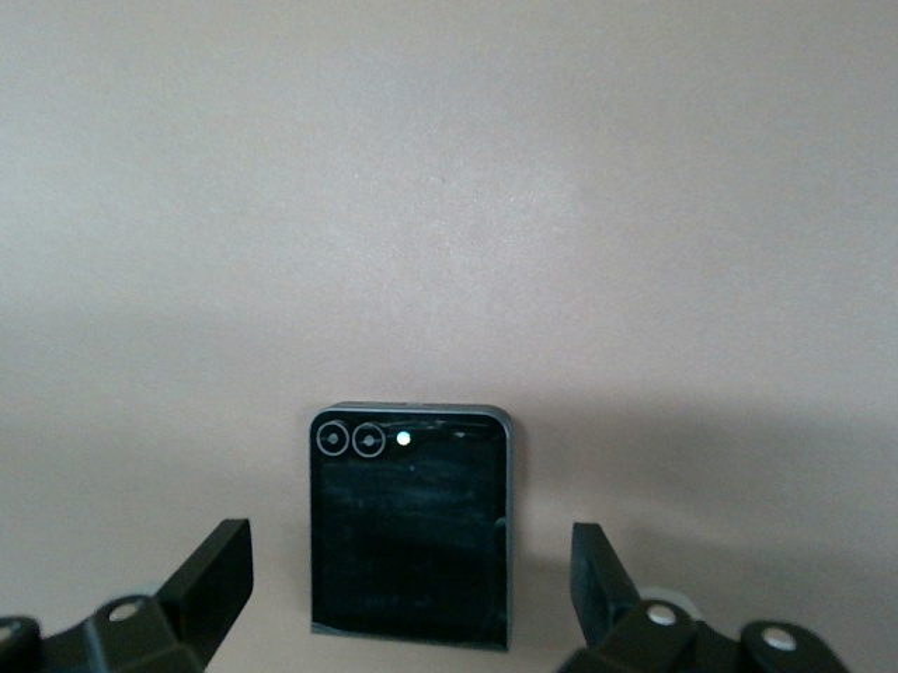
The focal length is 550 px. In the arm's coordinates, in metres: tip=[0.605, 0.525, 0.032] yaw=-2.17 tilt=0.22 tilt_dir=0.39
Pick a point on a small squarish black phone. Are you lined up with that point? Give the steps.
Small squarish black phone: at (410, 526)
Spot straight below the gripper: (431, 514)
Error right in the image ≈ -0.008 m
Error up in the image ≈ -0.004 m
Image right, in the arm's axes = (cos(yaw), sin(yaw)) = (cos(-2.17), sin(-2.17)) = (-0.564, -0.826)
Image up, in the arm's axes = (-sin(yaw), cos(yaw)) = (0.826, -0.564)
Move = error right * image right + error up * image up = -0.008 * (-0.564, -0.826) + (-0.004) * (0.826, -0.564) = (0.001, 0.009) m
New position = tip + move = (0.605, 0.525) + (0.001, 0.009) = (0.606, 0.534) m
Distance to move = sqrt(0.001^2 + 0.009^2) = 0.009 m
Lined up (within 0.02 m)? 0.009 < 0.02, so yes
